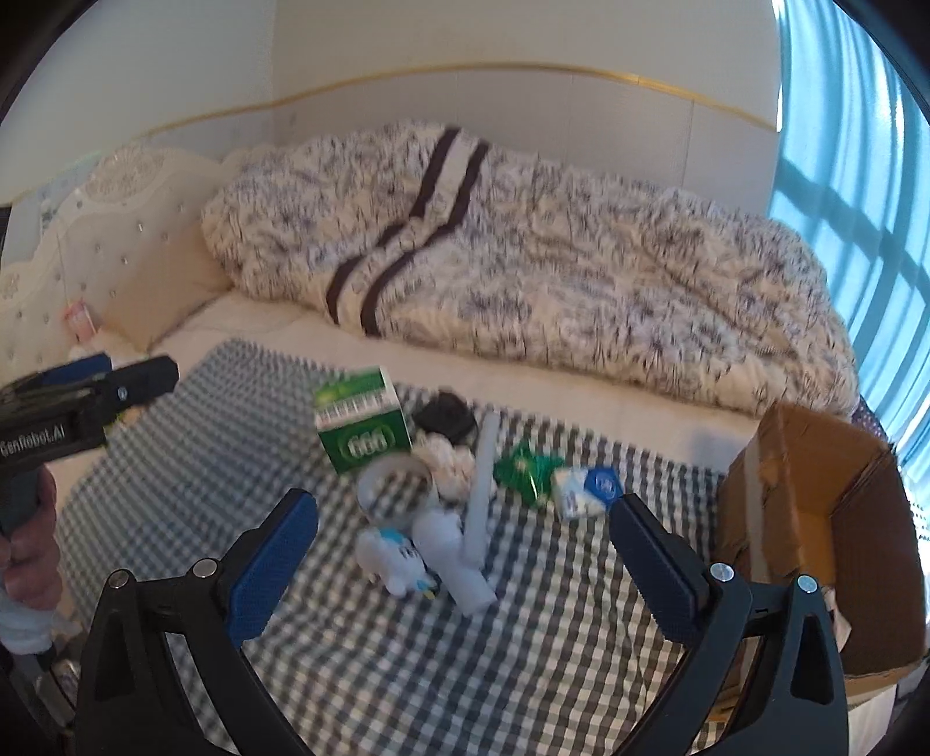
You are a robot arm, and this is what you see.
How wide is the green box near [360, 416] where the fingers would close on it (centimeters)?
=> roughly 8.9 centimeters
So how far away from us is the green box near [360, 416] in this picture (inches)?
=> roughly 13.7 inches
